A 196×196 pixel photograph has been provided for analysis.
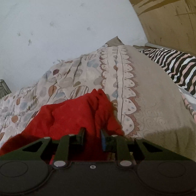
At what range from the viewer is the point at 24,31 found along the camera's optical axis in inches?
43.00

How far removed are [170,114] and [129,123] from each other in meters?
0.08

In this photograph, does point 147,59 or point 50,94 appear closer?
point 147,59

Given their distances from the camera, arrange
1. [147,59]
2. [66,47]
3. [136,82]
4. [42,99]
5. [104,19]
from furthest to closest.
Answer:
[66,47] > [104,19] > [42,99] > [147,59] > [136,82]

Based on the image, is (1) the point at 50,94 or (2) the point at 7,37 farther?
(2) the point at 7,37

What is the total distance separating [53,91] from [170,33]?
86.4cm

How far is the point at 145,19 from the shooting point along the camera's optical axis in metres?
0.85

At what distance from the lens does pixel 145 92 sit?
0.838ft

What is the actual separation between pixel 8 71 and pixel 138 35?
197.8 cm

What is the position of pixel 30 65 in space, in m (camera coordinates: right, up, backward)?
(-0.941, 0.480, -1.348)

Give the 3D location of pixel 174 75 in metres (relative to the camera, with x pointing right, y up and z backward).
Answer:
(0.266, 0.081, -0.320)

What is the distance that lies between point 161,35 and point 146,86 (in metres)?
0.81

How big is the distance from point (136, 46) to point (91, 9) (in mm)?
662

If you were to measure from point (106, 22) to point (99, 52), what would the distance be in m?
0.77

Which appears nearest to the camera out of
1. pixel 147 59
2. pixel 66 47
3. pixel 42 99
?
pixel 147 59

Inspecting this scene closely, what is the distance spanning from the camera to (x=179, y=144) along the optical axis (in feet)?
0.40

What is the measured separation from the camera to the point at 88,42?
1.20 metres

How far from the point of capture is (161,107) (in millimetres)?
201

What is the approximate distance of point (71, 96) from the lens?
403 mm

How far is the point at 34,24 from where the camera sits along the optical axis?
1.06m

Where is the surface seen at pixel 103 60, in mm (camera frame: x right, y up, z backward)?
(25, 171, -491)

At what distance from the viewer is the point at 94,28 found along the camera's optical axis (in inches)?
43.91
